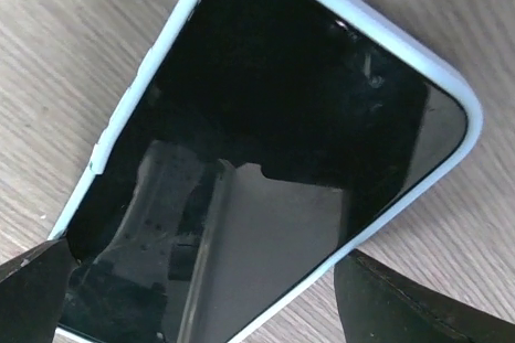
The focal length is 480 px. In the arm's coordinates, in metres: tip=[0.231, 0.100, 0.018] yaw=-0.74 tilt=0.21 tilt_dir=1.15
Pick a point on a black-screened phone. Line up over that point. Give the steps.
Black-screened phone: at (267, 142)
Spot straight below the gripper: (198, 248)
Offset right in the image ≈ 0.018 m
Offset up in the image ≈ 0.041 m
Image right, in the arm's axes = (cos(yaw), sin(yaw)) = (cos(-0.74), sin(-0.74)) = (0.738, -0.674)
Image up, in the arm's axes = (-sin(yaw), cos(yaw)) = (0.674, 0.738)
Move = offset right × image right + offset up × image up = 0.018 × (0.738, -0.674) + 0.041 × (0.674, 0.738) = (0.041, 0.018) m
Target = tip + move = (0.231, 0.100) + (0.041, 0.018) = (0.272, 0.118) m
Length of the move = √(0.041² + 0.018²) = 0.045 m
Already lined up (within 0.02 m)? 0.045 ≥ 0.02, so no
